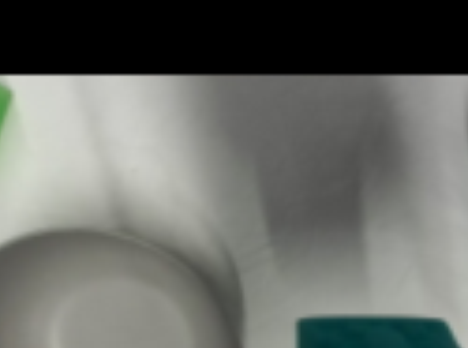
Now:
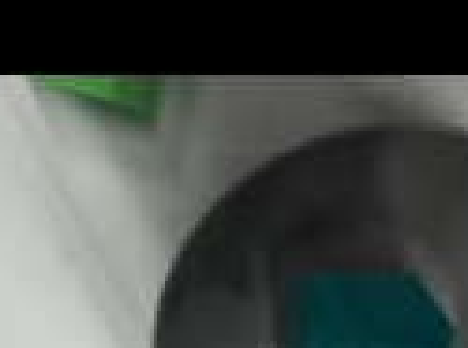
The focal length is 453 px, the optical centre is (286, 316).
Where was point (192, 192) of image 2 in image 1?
[11, 233]
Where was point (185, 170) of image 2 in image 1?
[7, 217]
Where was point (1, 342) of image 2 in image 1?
out of view
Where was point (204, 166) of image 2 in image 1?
[21, 217]
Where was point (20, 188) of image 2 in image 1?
out of view
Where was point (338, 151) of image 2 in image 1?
[80, 235]
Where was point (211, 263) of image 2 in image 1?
out of view
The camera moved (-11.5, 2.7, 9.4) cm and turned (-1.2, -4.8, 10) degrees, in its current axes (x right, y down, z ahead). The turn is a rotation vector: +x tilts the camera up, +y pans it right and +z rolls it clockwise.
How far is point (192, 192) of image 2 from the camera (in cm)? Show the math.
In image 1: (11, 233)
Lens distortion: small
Corrected for the turn = (11, 233) rotated by (1.2, 4.8, -10) degrees = (49, 271)
Parallax in x = 49 − 192 = -143 px
Pixels from centre = 49 − 286 = -237 px
Depth = (focal length × move right − pixels from centre × move ahead) / parallax = (453 × (-11.5) − (-237) × 9.4) / (-143) = (-5209.5 − (-2227.8)) / (-143) = -2981.7 / (-143) = 20.9 cm
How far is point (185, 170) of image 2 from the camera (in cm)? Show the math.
In image 1: (7, 217)
Lens distortion: small
Corrected for the turn = (7, 217) rotated by (1.2, 4.8, -10) degrees = (43, 257)
Parallax in x = 43 − 185 = -142 px
Pixels from centre = 43 − 286 = -243 px
Depth = (focal length × move right − pixels from centre × move ahead) / parallax = (453 × (-11.5) − (-243) × 9.4) / (-142) = (-5209.5 − (-2284.2)) / (-142) = -2925.3 / (-142) = 20.6 cm
